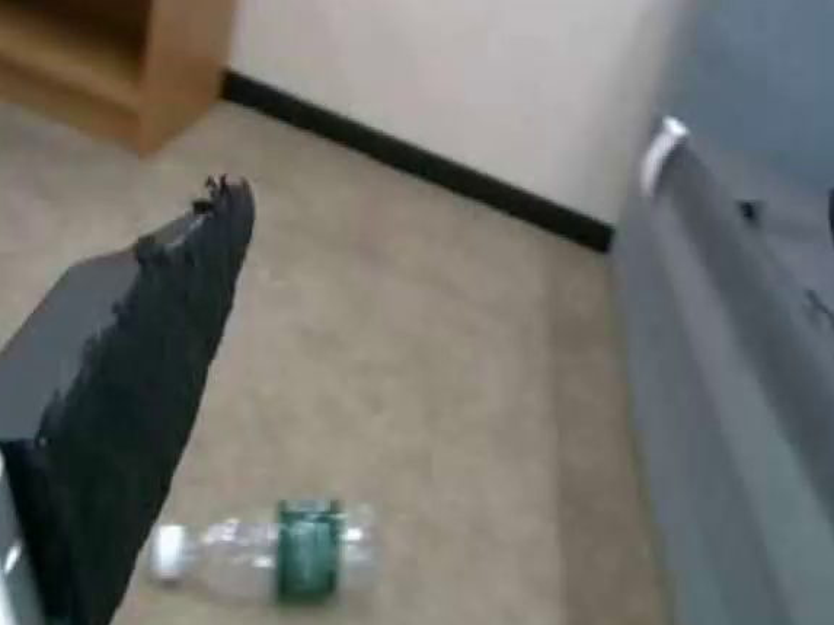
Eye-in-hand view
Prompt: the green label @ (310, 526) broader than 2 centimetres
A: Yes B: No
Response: A

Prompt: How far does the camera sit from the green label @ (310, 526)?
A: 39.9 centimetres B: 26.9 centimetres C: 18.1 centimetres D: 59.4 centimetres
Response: D

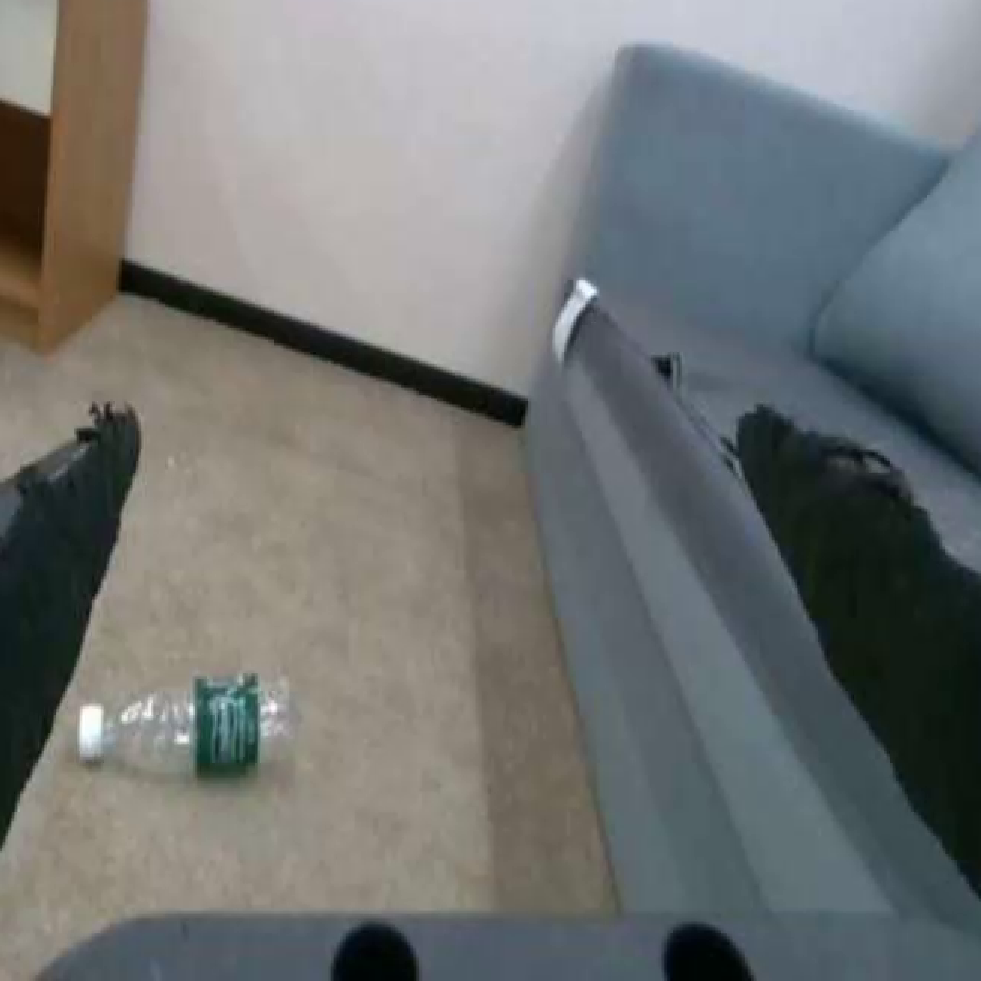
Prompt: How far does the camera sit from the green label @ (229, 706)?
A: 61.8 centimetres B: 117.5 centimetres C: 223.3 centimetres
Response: A

